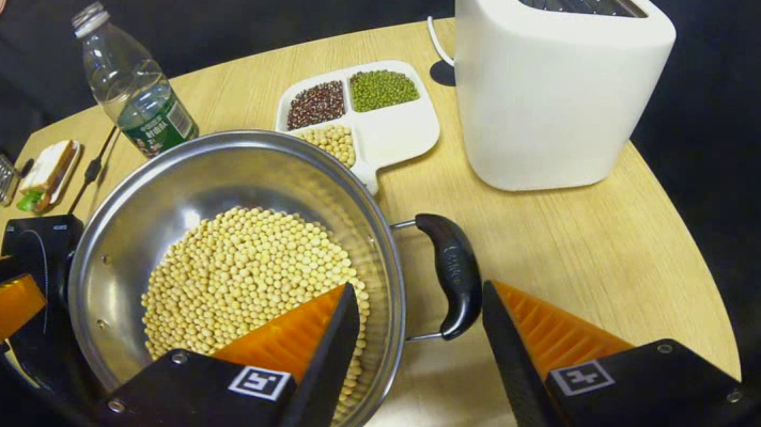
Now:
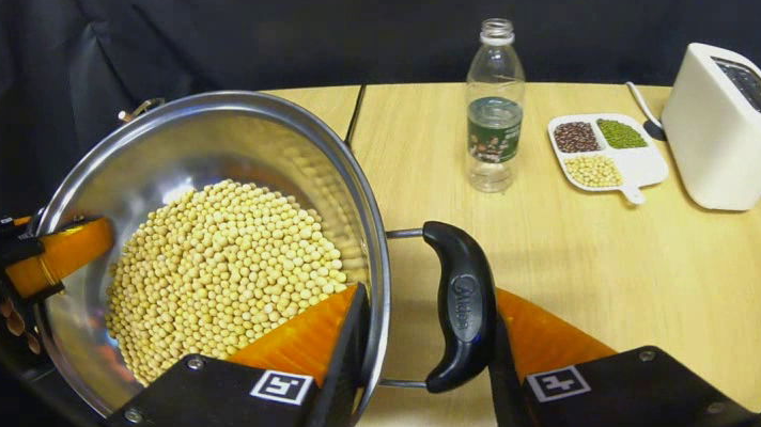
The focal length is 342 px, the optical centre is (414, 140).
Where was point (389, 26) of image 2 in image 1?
[153, 18]
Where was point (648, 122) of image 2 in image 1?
[439, 63]
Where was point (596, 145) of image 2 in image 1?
[339, 111]
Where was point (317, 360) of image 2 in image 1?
on the gripper
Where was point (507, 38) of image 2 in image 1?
[92, 25]
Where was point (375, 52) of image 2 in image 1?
[151, 48]
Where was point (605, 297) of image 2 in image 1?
hidden
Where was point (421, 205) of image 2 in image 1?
hidden
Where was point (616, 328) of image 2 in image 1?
hidden
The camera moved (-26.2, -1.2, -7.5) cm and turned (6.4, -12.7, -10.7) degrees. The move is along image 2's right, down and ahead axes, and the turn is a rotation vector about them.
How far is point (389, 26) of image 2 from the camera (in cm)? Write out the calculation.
Same point in image 1: (153, 18)
Lens distortion: too large to triangulate
Estimated depth ~ 64.2 cm
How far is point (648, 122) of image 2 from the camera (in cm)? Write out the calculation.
Same point in image 1: (439, 63)
Lens distortion: too large to triangulate
Estimated depth ~ 49.1 cm
